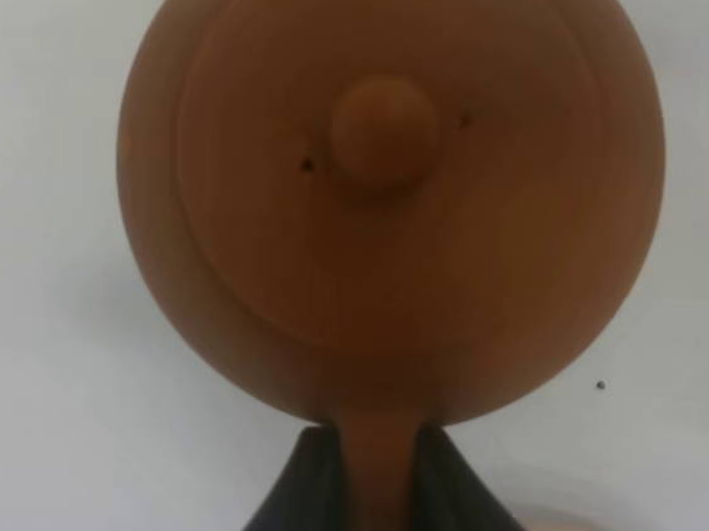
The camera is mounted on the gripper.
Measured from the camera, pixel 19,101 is 27 cm away.
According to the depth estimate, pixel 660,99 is 25 cm from the camera.
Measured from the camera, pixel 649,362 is 26 cm away.
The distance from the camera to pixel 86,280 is 27 cm.
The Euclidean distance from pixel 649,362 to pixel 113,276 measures 19 cm.
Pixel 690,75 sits 24 cm from the camera.
